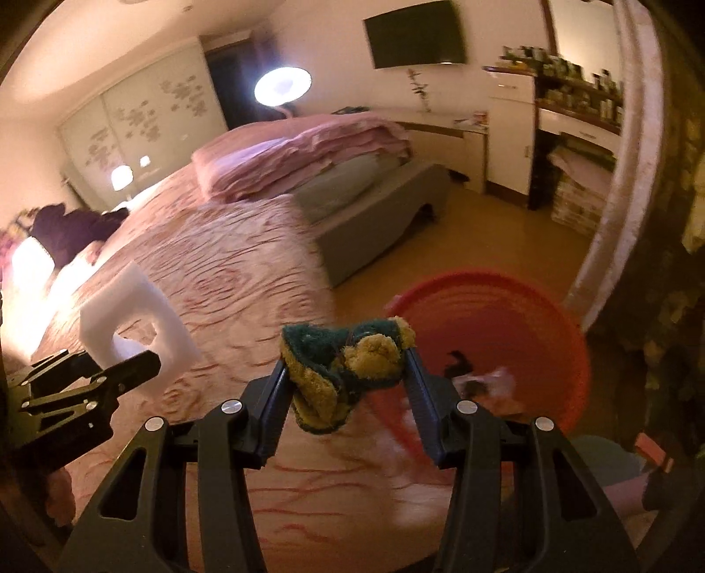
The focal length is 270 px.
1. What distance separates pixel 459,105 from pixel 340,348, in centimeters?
Roughly 212.8cm.
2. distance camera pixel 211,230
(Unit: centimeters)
About 36.5cm from the camera.
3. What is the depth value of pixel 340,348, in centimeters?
About 11.0cm.
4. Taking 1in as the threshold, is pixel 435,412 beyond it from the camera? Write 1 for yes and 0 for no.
1
